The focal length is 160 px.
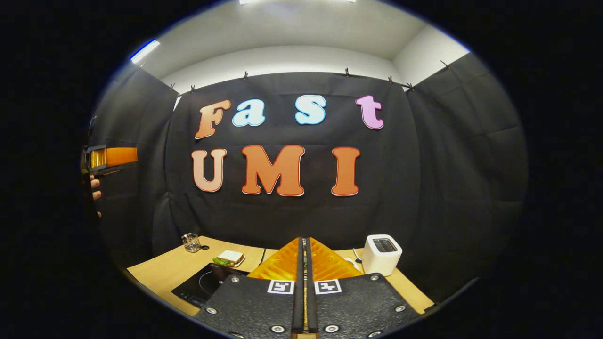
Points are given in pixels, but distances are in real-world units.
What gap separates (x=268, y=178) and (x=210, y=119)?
60.3cm

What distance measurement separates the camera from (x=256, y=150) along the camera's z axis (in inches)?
31.47

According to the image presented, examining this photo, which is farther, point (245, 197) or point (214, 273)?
point (245, 197)

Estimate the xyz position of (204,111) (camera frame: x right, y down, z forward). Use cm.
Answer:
(-68.2, -49.0, 80.7)

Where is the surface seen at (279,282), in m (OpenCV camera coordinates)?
(-0.013, 0.069, 0.062)

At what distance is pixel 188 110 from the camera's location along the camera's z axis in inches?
31.54

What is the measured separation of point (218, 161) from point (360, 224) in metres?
0.93

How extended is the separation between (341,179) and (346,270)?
29.31 inches

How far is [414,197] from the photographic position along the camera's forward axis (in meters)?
0.75

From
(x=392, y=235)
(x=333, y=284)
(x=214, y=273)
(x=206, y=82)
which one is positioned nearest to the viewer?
(x=333, y=284)

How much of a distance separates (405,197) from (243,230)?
1006 mm

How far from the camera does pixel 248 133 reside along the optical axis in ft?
2.63

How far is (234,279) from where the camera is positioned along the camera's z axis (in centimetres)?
5.8

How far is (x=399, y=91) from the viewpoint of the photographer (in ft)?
2.73

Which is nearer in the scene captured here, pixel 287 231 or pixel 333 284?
pixel 333 284

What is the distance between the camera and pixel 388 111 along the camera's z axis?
816 mm

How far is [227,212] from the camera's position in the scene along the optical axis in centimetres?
78.4

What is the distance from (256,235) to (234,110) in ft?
2.87

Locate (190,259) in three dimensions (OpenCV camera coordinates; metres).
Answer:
(-0.516, 0.452, 0.438)

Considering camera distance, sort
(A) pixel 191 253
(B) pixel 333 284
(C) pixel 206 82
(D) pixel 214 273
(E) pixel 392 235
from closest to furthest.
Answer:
1. (B) pixel 333 284
2. (D) pixel 214 273
3. (A) pixel 191 253
4. (E) pixel 392 235
5. (C) pixel 206 82

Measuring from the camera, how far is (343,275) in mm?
73

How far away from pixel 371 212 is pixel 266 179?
2.093 feet

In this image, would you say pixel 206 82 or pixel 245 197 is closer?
pixel 245 197
